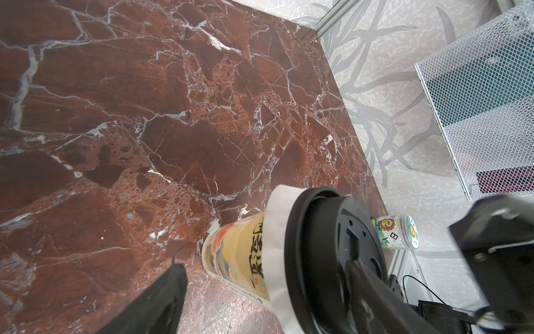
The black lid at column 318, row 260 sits 2.7 centimeters from the gripper's fingertips.
